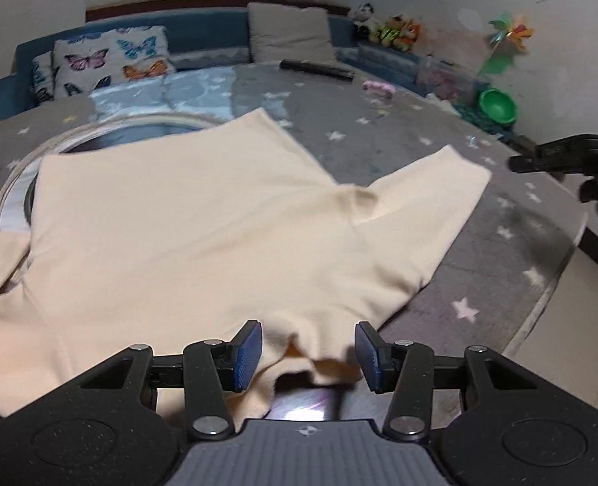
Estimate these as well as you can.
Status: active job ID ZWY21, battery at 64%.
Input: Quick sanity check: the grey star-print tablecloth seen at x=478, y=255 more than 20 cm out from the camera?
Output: yep
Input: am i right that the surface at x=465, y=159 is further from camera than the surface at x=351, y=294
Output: yep
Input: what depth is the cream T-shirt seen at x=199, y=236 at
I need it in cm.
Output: approximately 24.8 cm
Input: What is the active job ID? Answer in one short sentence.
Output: The active job ID is ZWY21.
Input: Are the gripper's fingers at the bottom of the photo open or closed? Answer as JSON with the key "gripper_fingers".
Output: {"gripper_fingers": "open"}
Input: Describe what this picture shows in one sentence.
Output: A black gripper with blue finger pads is over a cream piece of clothing on a grey surface with white stars, with cushions and toys in the background.
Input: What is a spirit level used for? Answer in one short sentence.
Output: A spirit level is used to check whether a surface is perfectly horizontal or vertical.
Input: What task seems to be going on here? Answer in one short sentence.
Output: The robot seems to be handling a piece of clothing, perhaps to fold it or spread it out.
